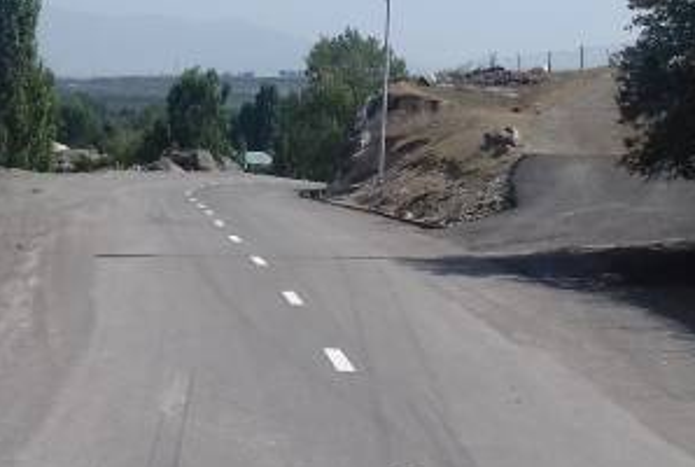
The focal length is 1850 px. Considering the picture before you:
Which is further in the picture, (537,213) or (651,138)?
(537,213)

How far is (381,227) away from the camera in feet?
141

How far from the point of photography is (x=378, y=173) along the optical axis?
60929 millimetres

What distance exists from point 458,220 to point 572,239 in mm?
9659

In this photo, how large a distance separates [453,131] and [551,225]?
2332 cm

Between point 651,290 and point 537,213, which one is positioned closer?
point 651,290

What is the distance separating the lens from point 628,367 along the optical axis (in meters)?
17.4

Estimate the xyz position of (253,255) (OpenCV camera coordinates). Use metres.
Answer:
(-1.57, 0.37, 30.73)

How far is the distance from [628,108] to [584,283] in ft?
13.4

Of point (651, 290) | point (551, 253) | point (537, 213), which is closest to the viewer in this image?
point (651, 290)

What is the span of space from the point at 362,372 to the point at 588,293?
874 cm

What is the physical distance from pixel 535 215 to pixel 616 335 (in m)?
20.8

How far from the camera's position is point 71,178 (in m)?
69.2

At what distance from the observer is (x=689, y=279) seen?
2647 centimetres

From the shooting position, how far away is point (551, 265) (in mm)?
29219

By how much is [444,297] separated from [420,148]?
3803 centimetres

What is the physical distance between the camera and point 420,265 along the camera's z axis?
29.7 meters

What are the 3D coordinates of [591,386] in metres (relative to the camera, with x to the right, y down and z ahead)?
(2.10, 1.32, 16.06)

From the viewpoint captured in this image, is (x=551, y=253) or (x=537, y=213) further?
(x=537, y=213)

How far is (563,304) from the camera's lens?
23.2 m

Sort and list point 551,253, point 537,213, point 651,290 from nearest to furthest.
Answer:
point 651,290 < point 551,253 < point 537,213

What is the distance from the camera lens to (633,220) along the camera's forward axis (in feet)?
121

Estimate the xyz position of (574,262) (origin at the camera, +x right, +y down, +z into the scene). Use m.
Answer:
(3.58, 0.46, 29.35)
